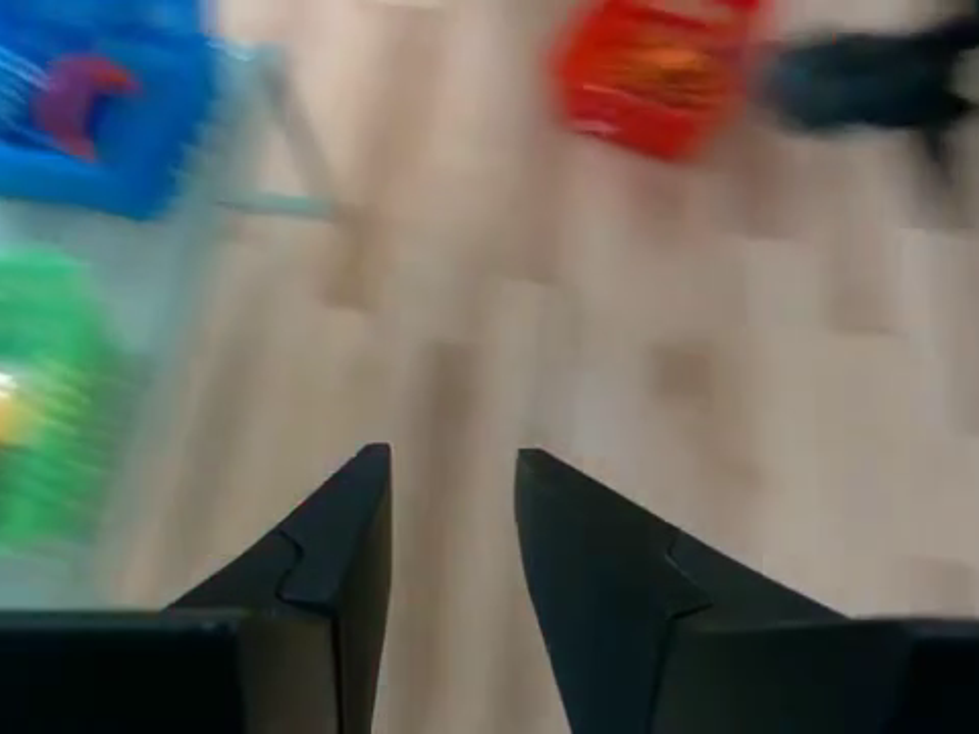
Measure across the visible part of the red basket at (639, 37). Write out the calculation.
Actual span ≈ 13.6 cm
Opposite edges: (555, 79), (745, 79)
Span in the image = 745 - 555 = 190 px
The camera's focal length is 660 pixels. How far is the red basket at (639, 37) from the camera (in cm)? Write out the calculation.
Distance from the camera = focal length * actual span / span in the image = 660 * 13.6 / 190 = 47.2 cm
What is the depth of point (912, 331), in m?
0.379
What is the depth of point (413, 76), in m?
0.534
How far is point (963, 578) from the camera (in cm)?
32.6
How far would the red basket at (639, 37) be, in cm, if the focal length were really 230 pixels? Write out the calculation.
Distance from the camera = focal length * actual span / span in the image = 230 * 13.6 / 190 = 16.5 cm
